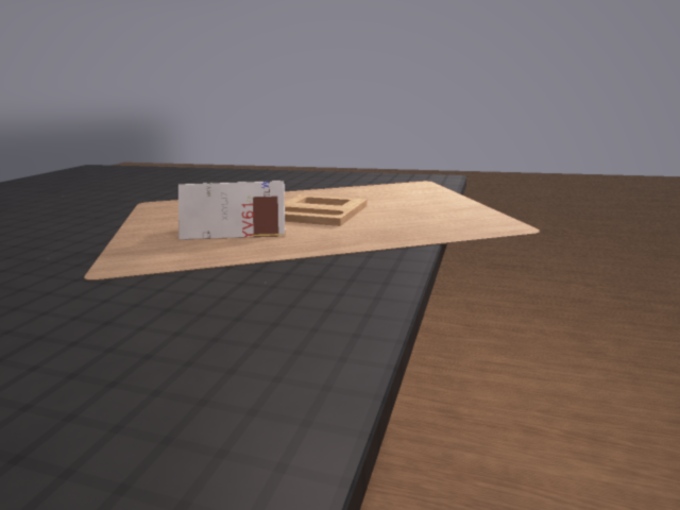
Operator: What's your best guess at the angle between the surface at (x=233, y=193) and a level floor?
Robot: 66 deg.
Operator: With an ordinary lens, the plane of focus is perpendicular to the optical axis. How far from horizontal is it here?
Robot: 70 deg.
